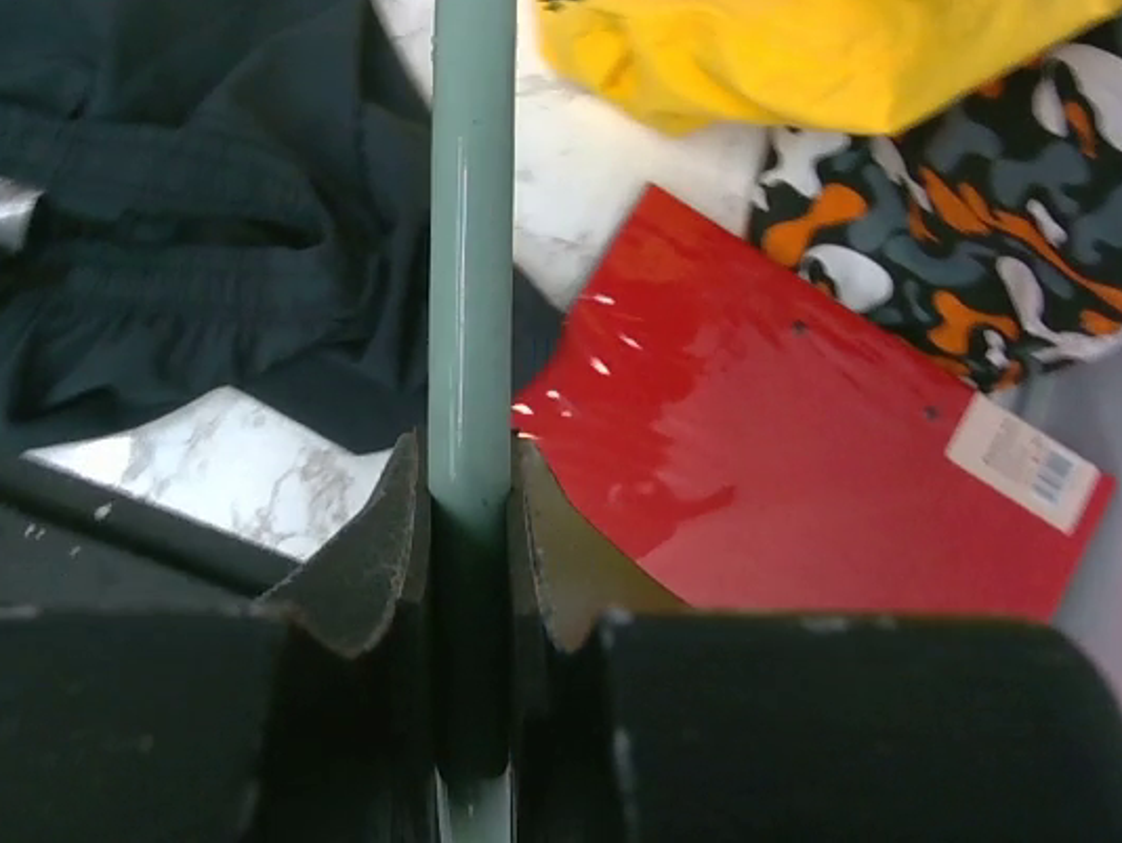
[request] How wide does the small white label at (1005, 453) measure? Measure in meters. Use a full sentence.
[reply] The small white label at (1005, 453) has a width of 0.039 meters.
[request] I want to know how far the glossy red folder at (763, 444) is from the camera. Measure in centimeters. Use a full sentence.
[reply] From the viewpoint of this photo, the glossy red folder at (763, 444) is 43.6 centimeters away.
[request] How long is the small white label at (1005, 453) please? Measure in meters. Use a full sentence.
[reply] Tip to tip, the small white label at (1005, 453) measures about 0.084 meters.
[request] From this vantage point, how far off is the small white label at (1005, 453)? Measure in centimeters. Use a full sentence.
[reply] The small white label at (1005, 453) has a depth from the camera of 44.5 centimeters.
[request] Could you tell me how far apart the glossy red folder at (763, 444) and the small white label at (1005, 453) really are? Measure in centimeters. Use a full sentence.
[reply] A straight line from the glossy red folder at (763, 444) to the small white label at (1005, 453) would be 13.7 centimeters long.
